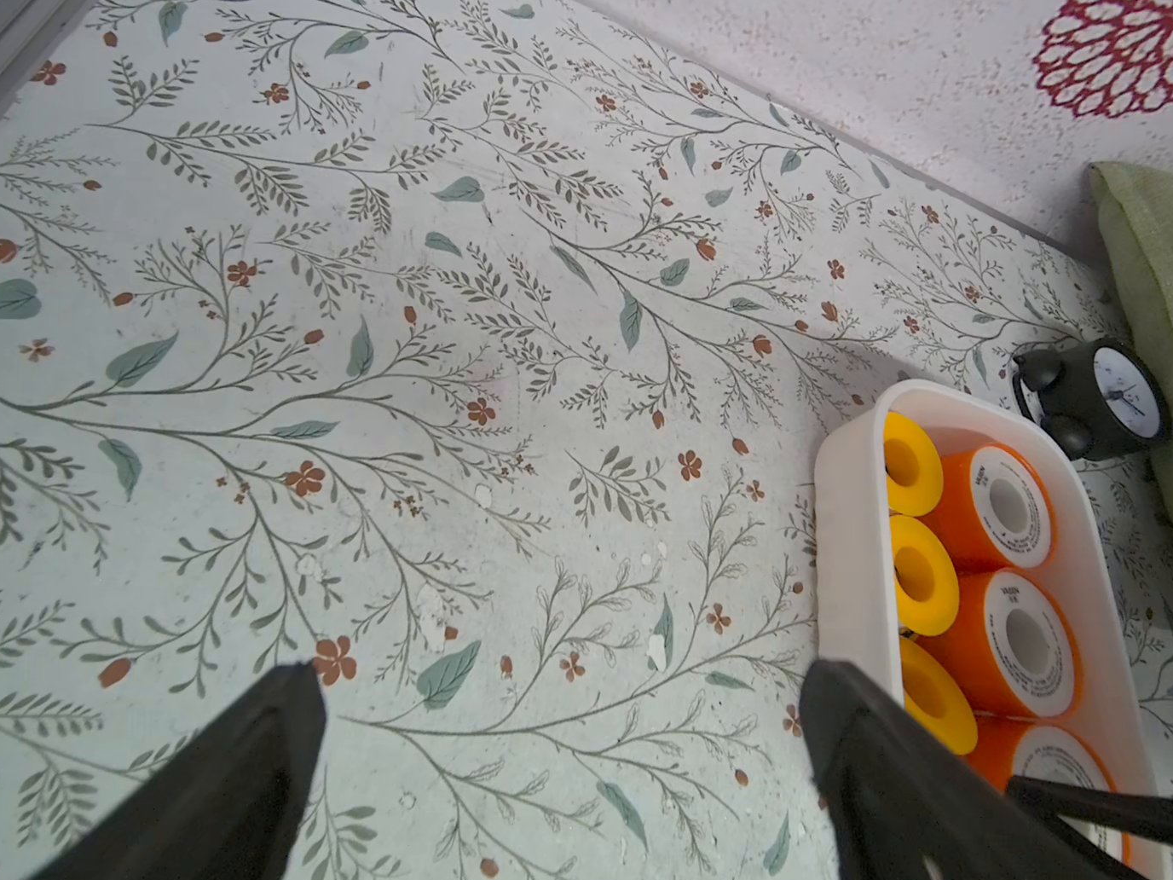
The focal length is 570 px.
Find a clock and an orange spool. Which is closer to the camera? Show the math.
Clock: at (1103, 411), depth ≈ 43.0 cm
Orange spool: at (1006, 649), depth ≈ 30.3 cm
Compare the depths: 30.3 < 43.0
Answer: orange spool
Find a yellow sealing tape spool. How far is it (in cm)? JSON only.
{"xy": [927, 578], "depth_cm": 30.6}
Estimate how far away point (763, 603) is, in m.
0.317
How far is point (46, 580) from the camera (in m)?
0.224
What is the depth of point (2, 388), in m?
0.241
